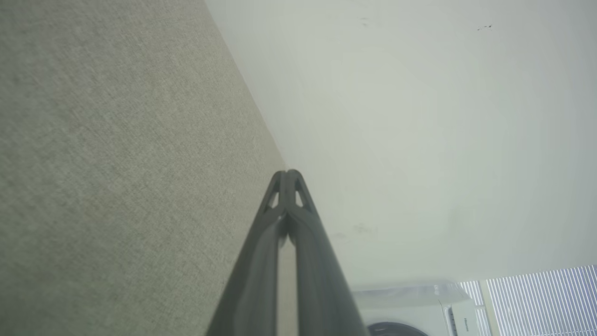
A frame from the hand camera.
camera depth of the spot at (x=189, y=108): 22.5 centimeters
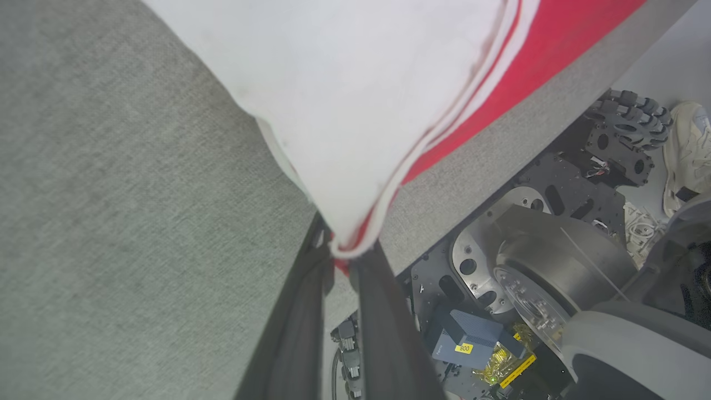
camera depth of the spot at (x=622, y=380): 16.8 centimeters
